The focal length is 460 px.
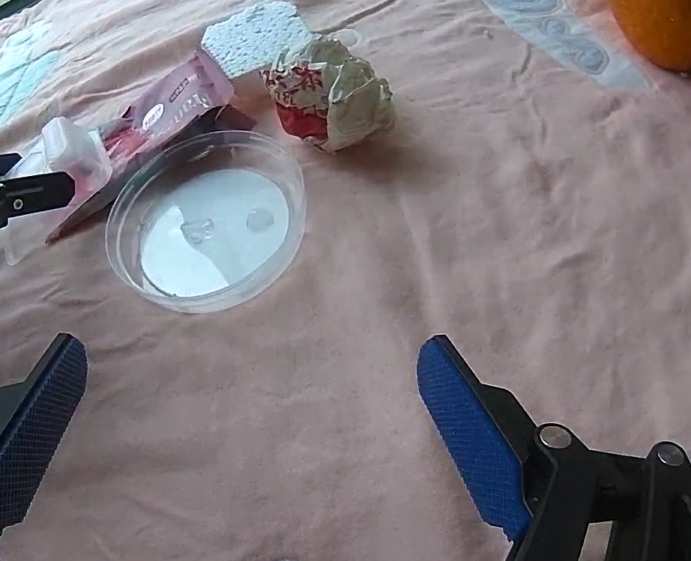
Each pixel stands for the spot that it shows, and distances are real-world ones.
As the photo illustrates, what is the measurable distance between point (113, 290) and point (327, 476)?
0.129 metres

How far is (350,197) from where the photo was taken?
0.205m

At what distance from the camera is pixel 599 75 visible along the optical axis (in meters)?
0.226

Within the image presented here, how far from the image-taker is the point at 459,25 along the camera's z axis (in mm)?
264

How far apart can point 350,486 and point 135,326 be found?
0.368ft

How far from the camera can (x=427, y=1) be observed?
11.29 inches

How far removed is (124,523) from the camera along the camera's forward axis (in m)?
0.140

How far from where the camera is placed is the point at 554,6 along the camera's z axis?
10.60 inches

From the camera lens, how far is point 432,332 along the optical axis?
168mm

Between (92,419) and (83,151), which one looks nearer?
(92,419)

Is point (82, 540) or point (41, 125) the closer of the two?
point (82, 540)

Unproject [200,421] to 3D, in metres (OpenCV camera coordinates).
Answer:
(-0.051, 0.054, 0.160)

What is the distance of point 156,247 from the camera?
20.5 cm

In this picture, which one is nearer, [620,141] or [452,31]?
[620,141]

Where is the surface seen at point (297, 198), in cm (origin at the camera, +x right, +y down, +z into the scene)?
(-2.2, -3.8, 20.9)

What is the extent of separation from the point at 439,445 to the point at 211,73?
0.224 metres

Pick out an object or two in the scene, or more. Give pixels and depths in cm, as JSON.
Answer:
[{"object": "lid", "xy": [207, 222], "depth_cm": 20.9}]

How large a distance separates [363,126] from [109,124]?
0.166 metres
